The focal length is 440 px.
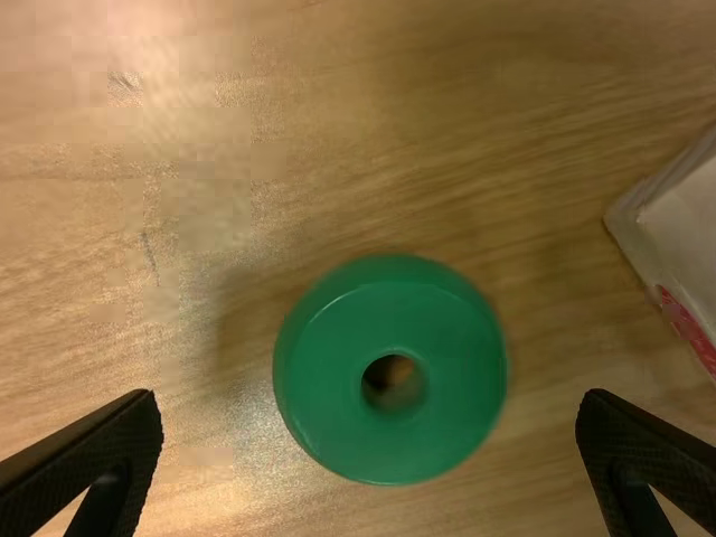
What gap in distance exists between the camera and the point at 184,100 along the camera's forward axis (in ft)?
0.355

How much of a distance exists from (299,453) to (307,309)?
0.050 m

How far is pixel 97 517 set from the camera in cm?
6.3

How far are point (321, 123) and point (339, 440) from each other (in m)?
0.078

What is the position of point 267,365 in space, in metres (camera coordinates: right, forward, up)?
(-0.026, 0.120, -0.027)

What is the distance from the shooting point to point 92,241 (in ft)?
0.372

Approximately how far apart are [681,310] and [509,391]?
0.047m

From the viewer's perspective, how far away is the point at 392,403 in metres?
0.109

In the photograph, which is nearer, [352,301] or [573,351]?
[352,301]

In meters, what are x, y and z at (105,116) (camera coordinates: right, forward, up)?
(-0.064, 0.108, 0.037)

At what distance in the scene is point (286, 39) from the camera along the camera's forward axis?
0.349 feet

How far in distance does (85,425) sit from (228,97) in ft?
0.258

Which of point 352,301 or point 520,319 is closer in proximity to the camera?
point 352,301

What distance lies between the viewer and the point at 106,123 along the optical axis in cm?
10.8

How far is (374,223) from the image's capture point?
11.5 cm

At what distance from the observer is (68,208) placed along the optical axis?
4.40 inches

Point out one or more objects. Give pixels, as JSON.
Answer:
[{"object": "dark green ring", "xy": [448, 370]}]
